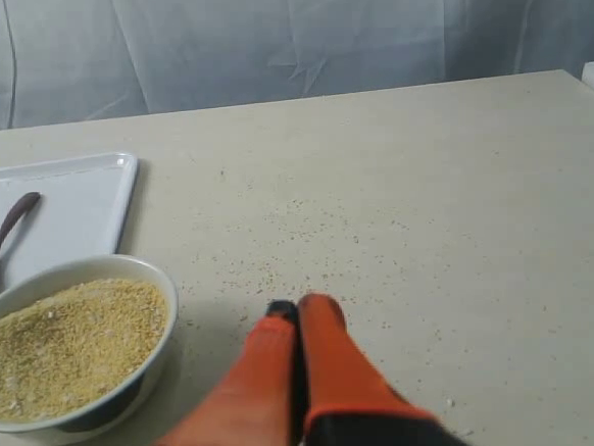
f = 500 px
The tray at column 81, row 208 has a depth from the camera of forty-nine centimetres.
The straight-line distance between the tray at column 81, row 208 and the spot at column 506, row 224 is thirty-nine centimetres.
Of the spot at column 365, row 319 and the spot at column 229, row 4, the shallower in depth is the spot at column 365, row 319.
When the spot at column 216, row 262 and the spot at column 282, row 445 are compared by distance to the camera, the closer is the spot at column 282, row 445.
